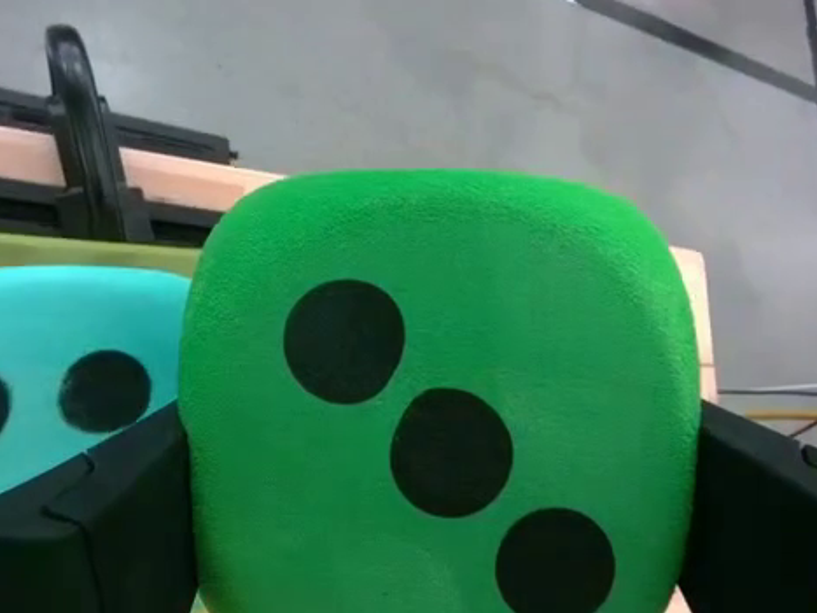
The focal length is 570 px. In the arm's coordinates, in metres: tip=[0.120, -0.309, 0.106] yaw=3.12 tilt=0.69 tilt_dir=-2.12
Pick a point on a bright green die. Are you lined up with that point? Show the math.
Bright green die: at (439, 403)
Where the gripper would land if it went straight down: (441, 411)
Gap right in the image ≈ -0.014 m
Gap up in the image ≈ -0.001 m
Image right, in the arm's axes = (cos(yaw), sin(yaw)) = (cos(3.12), sin(3.12)) = (-1.000, 0.022)
Image up, in the arm's axes = (-sin(yaw), cos(yaw)) = (-0.022, -1.000)
Move = gap right * image right + gap up * image up = -0.014 * (-1.000, 0.022) + (-0.001) * (-0.022, -1.000) = (0.014, 0.001) m
Target = tip + move = (0.120, -0.309) + (0.014, 0.001) = (0.134, -0.308) m
Length of the move = sqrt(0.014^2 + 0.001^2) = 0.014 m
Lined up (within 0.02 m)? 0.014 < 0.02, so yes
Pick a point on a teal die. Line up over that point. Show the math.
Teal die: at (4, 394)
Where the gripper would land if it went straight down: (441, 411)
Gap right in the image ≈ -0.078 m
Gap up in the image ≈ 0.002 m
Image right, in the arm's axes = (cos(yaw), sin(yaw)) = (cos(3.12), sin(3.12)) = (-1.000, 0.022)
Image up, in the arm's axes = (-sin(yaw), cos(yaw)) = (-0.022, -1.000)
Move = gap right * image right + gap up * image up = -0.078 * (-1.000, 0.022) + 0.002 * (-0.022, -1.000) = (0.078, -0.004) m
Target = tip + move = (0.120, -0.309) + (0.078, -0.004) = (0.198, -0.313) m
Length of the move = sqrt(0.078^2 + (-0.004)^2) = 0.078 m
Lined up before the move (within 0.02 m)? 0.078 >= 0.02, so no
